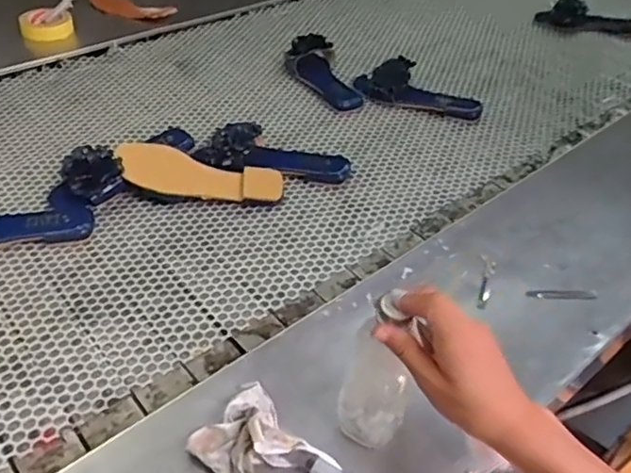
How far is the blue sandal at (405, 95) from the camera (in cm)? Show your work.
Edges: (355, 78), (483, 107)
True span ≈ 25.7 cm
Span in pixels = √((483 - 355)² + (107 - 78)²) = 131 px
Focal length ≈ 600 px
Distance from the camera = focal length · true span / span in pixels = 600 · 25.7 / 131 = 117.7 cm
